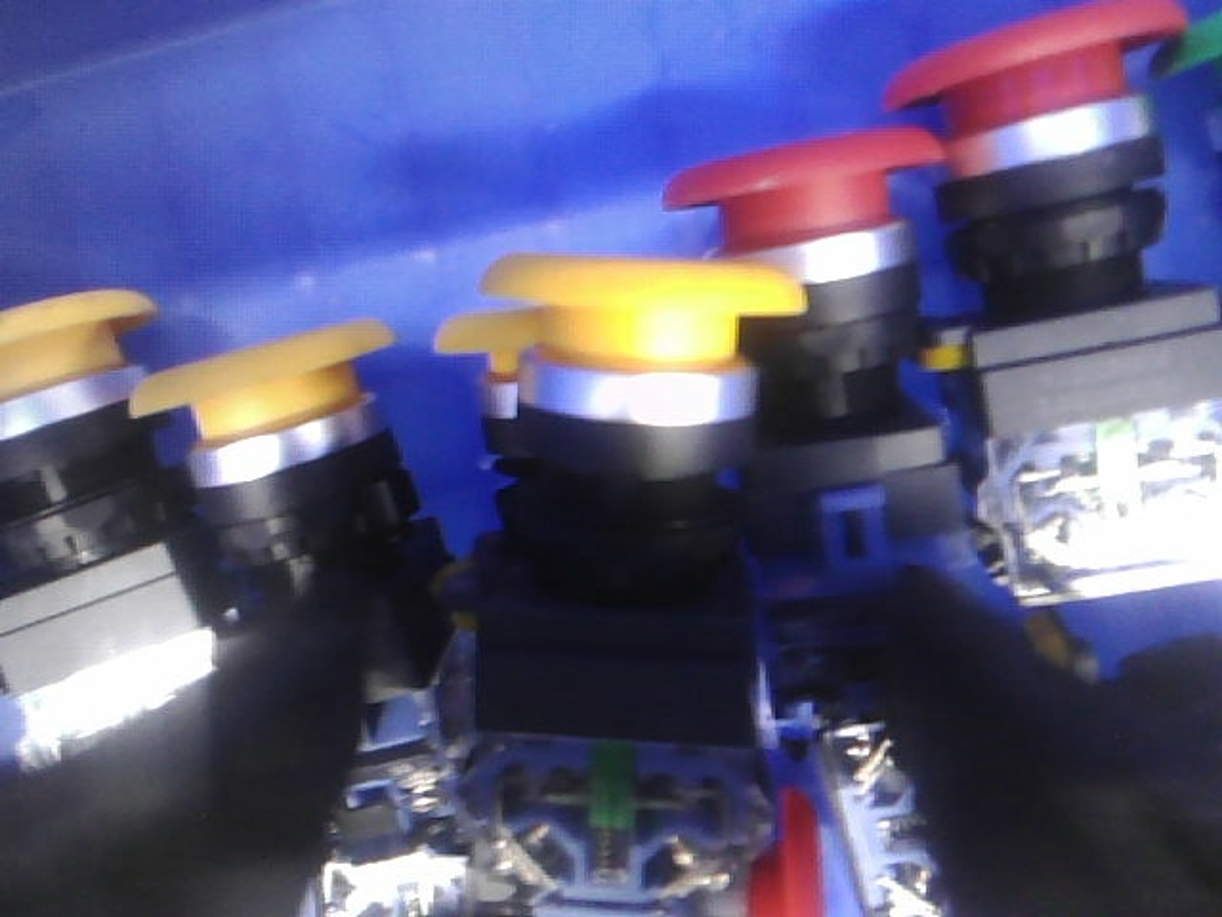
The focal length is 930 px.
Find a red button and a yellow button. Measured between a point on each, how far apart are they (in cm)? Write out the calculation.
Red button: at (812, 190), depth: about 12.1 cm
Yellow button: at (281, 383), depth: about 13.0 cm
Difference in the image plane: about 7.6 cm
Depth difference = 13.0 - 12.1 = 0.9 cm
Total distance = sqrt(difference in the image plane^2 + depth difference^2) = sqrt(7.6^2 + 0.9^2) = 7.7 cm
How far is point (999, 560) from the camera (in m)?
0.13
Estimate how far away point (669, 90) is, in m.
0.15
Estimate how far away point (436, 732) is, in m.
0.14
